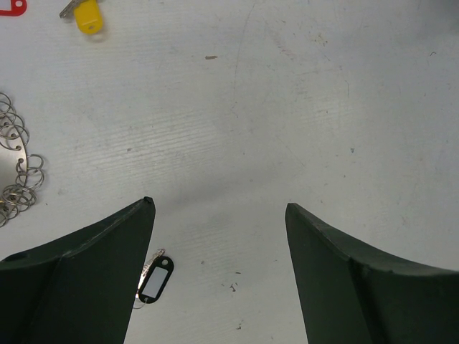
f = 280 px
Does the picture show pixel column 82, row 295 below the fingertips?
yes
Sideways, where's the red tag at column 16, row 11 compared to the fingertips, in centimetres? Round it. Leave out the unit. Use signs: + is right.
-19
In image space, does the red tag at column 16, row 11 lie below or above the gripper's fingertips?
above
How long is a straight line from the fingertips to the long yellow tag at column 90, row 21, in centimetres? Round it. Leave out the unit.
22
